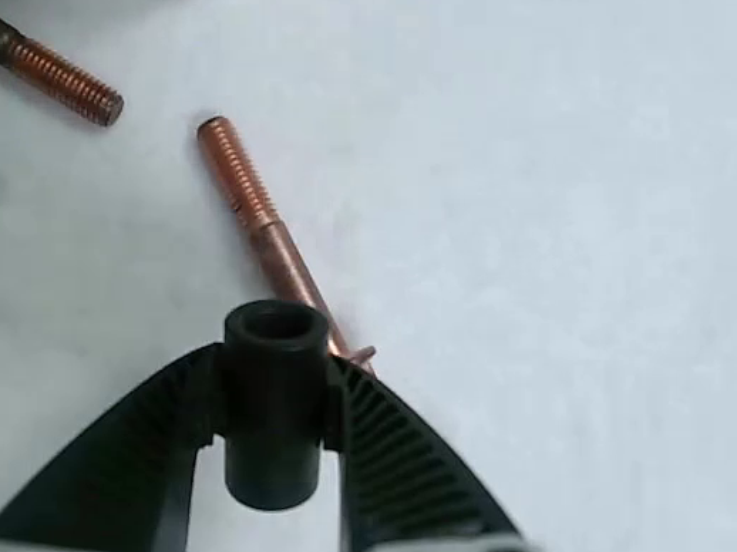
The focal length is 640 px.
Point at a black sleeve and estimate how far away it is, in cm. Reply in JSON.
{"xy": [273, 470], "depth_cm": 12.5}
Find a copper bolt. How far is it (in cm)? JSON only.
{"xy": [253, 207], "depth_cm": 15.4}
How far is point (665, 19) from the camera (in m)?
0.166
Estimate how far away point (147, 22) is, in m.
0.161
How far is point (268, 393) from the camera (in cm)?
11.8
